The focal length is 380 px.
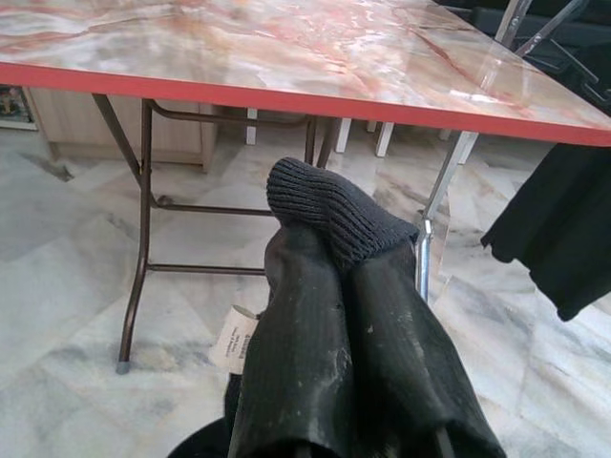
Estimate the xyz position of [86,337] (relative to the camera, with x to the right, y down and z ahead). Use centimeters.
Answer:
(-52.5, 25.5, 91.0)

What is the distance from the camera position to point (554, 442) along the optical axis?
877mm

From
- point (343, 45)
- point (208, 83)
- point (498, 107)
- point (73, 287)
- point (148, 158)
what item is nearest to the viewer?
point (208, 83)

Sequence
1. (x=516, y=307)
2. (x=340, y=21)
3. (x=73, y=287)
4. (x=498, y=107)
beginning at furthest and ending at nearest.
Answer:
(x=516, y=307)
(x=73, y=287)
(x=340, y=21)
(x=498, y=107)

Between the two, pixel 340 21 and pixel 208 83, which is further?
pixel 340 21

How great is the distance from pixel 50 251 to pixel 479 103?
1175 mm

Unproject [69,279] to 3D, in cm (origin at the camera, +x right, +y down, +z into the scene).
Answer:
(-63.9, 13.1, 102.7)

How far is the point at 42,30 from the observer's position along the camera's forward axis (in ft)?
1.16

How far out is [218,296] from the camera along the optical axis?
3.444 ft

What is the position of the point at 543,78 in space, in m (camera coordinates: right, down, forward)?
(0.300, -0.192, 0.483)

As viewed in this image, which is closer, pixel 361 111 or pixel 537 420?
pixel 361 111

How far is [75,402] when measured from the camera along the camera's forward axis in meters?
0.80

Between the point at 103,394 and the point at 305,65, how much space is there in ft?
2.64

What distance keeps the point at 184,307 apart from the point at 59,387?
0.31 meters

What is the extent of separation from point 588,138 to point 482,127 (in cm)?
11.0

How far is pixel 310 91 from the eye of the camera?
32.1 centimetres

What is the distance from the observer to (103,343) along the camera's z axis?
903mm

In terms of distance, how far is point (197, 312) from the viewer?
1.00 metres

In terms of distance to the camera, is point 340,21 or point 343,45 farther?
point 340,21

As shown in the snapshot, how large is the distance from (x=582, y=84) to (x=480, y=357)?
2.259ft

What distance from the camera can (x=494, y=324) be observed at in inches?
43.86

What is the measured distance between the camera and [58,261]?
3.505ft

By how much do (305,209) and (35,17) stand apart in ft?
1.46
